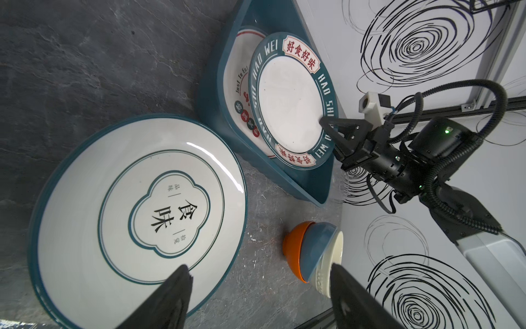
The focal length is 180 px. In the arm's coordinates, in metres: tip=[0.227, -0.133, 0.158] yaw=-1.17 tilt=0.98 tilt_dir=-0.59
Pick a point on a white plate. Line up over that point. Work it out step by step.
White plate: pixel (141, 206)
Going straight down, the gripper lands at: (149, 223)
Error right in the picture ≈ -0.007 m
Error up in the picture ≈ 0.017 m
Picture right, in the arm's axes = (cos(yaw), sin(yaw)) = (cos(-1.17), sin(-1.17)) = (0.390, -0.921)
Picture up, in the arm's axes = (-sin(yaw), cos(yaw)) = (0.921, 0.390)
Move = error right * picture right + error up * picture up = -0.007 * (0.390, -0.921) + 0.017 * (0.921, 0.390) = (0.013, 0.013) m
Target = tip + move = (0.227, -0.133) + (0.013, 0.013) = (0.240, -0.120) m
Distance to move = sqrt(0.013^2 + 0.013^2) = 0.018 m
Lined up to begin with (within 0.02 m)? 0.018 < 0.02, so yes
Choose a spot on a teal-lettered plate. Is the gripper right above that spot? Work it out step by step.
Teal-lettered plate: pixel (293, 96)
Going straight down, the gripper lands at: (149, 223)
Error right in the picture ≈ 0.200 m
Error up in the picture ≈ 0.163 m
Picture right, in the arm's axes = (cos(yaw), sin(yaw)) = (cos(-1.17), sin(-1.17)) = (0.390, -0.921)
Picture up, in the arm's axes = (-sin(yaw), cos(yaw)) = (0.921, 0.390)
Move = error right * picture right + error up * picture up = 0.200 * (0.390, -0.921) + 0.163 * (0.921, 0.390) = (0.228, -0.121) m
Target = tip + move = (0.227, -0.133) + (0.228, -0.121) = (0.455, -0.254) m
Distance to move = sqrt(0.228^2 + (-0.121)^2) = 0.258 m
Lined up (within 0.02 m)? 0.258 >= 0.02, so no
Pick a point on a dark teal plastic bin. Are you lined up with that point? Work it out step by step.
Dark teal plastic bin: pixel (271, 15)
Going straight down, the gripper lands at: (149, 223)
Error right in the picture ≈ 0.178 m
Error up in the picture ≈ 0.291 m
Picture right, in the arm's axes = (cos(yaw), sin(yaw)) = (cos(-1.17), sin(-1.17)) = (0.390, -0.921)
Picture up, in the arm's axes = (-sin(yaw), cos(yaw)) = (0.921, 0.390)
Move = error right * picture right + error up * picture up = 0.178 * (0.390, -0.921) + 0.291 * (0.921, 0.390) = (0.337, -0.050) m
Target = tip + move = (0.227, -0.133) + (0.337, -0.050) = (0.564, -0.183) m
Distance to move = sqrt(0.337^2 + (-0.050)^2) = 0.341 m
Lined up (within 0.02 m)? 0.341 >= 0.02, so no
